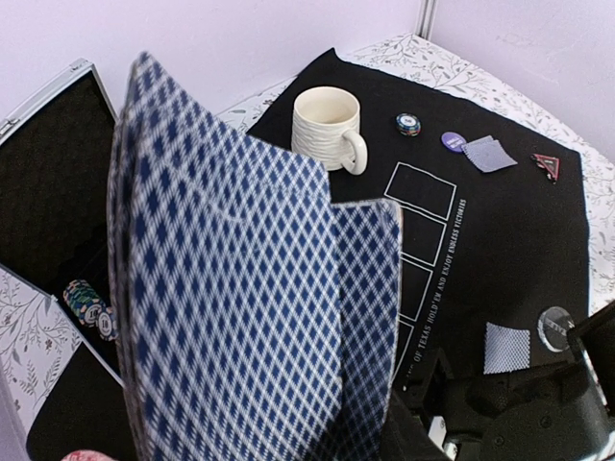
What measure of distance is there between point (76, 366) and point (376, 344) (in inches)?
15.96

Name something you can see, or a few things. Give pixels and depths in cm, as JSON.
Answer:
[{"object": "red-edged triangle", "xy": [546, 165], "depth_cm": 47.2}]

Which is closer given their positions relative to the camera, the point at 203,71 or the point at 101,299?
the point at 101,299

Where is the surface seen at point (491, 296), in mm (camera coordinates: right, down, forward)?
(232, 87, 356)

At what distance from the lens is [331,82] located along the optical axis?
0.59 m

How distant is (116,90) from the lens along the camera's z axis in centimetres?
38.4

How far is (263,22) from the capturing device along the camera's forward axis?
47.5 centimetres

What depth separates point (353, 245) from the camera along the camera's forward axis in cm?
8.0

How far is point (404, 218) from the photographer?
0.42m

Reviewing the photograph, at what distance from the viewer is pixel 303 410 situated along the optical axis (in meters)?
0.07

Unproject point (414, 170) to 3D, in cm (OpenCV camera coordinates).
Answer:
(16.4, -8.4, 46.7)

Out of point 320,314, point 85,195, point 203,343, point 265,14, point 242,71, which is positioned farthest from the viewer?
point 242,71

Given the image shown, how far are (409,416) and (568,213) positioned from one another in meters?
0.55

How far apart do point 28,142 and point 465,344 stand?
49.7 cm

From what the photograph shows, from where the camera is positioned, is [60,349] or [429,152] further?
[429,152]

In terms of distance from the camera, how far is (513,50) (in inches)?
23.84

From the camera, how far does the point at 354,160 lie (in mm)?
444

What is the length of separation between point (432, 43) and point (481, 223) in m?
0.56
